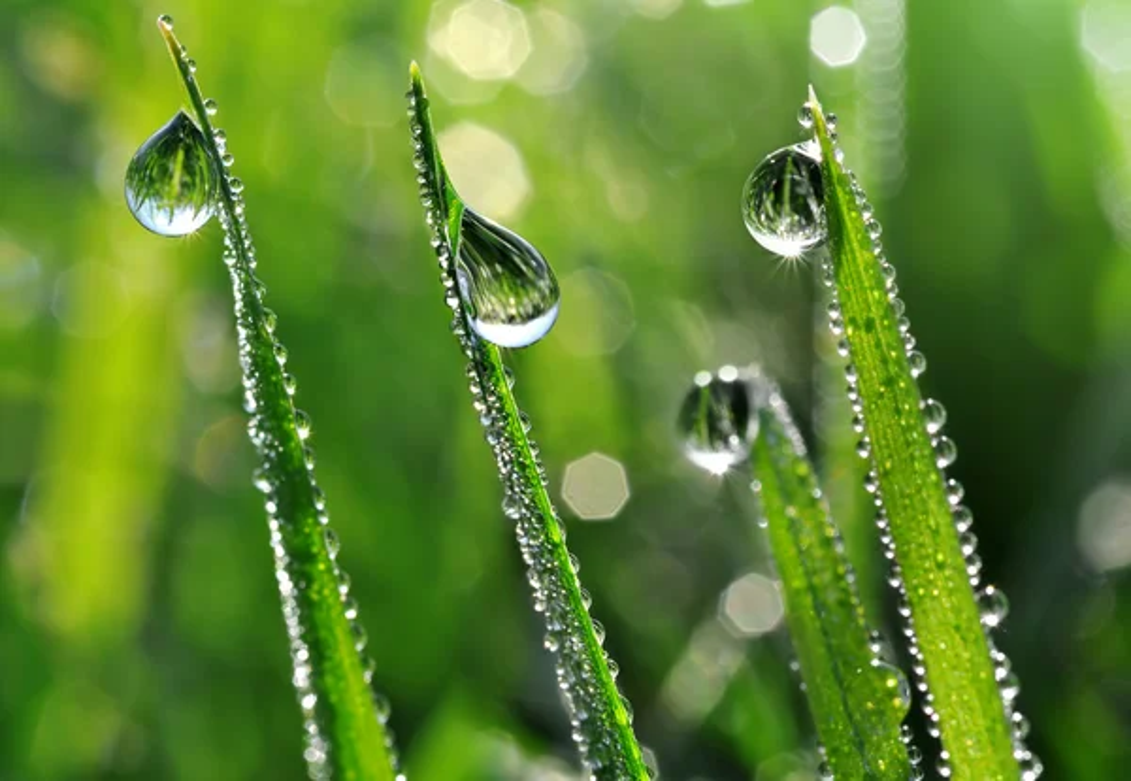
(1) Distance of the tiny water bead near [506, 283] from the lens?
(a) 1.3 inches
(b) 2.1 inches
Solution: (b) 2.1 inches
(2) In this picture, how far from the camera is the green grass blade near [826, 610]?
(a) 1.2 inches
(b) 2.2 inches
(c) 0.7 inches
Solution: (b) 2.2 inches
